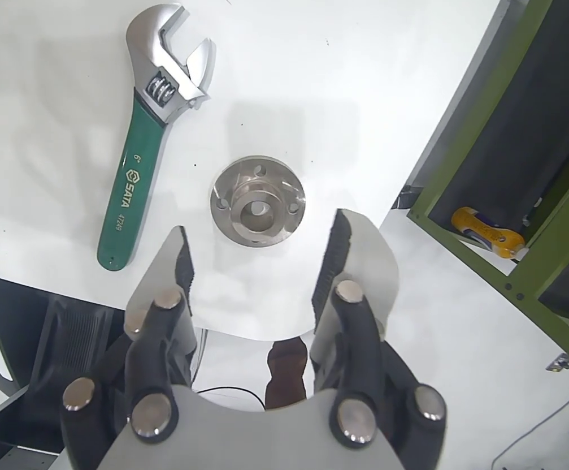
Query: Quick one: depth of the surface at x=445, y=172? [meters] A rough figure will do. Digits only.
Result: 0.68
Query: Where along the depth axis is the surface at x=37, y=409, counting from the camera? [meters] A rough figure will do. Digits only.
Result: 0.53
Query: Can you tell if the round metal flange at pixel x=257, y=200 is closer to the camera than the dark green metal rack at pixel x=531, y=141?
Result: yep
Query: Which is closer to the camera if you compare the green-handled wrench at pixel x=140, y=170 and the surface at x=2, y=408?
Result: green-handled wrench at pixel x=140, y=170
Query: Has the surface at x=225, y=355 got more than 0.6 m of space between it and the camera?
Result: yep
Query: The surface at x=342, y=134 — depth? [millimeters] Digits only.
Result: 150
